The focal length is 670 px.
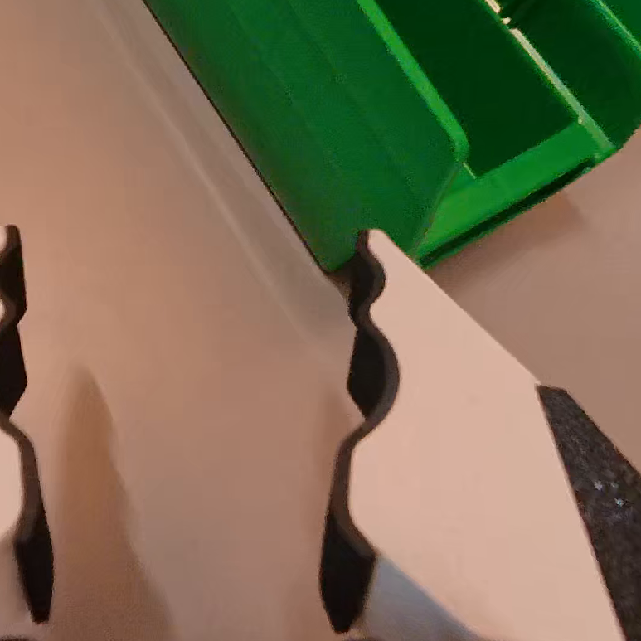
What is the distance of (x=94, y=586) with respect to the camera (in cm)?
19.3

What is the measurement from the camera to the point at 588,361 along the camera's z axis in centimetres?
27.8

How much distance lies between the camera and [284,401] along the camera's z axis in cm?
23.1

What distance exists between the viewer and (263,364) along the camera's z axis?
23.2 cm

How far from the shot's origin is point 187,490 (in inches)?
8.31
